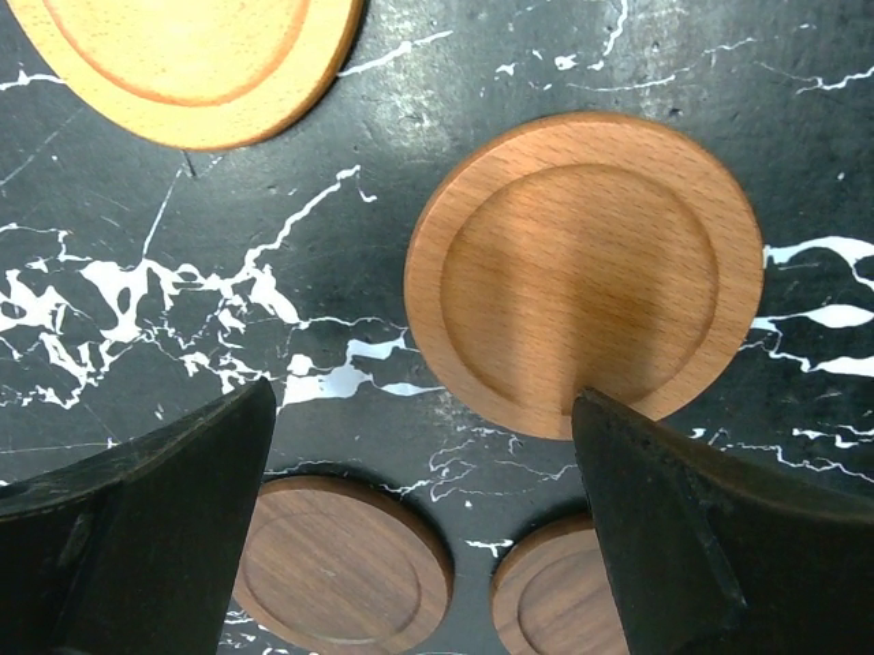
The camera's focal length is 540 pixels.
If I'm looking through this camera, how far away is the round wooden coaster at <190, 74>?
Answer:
about 130 millimeters
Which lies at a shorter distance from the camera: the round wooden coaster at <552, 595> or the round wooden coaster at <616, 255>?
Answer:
the round wooden coaster at <616, 255>
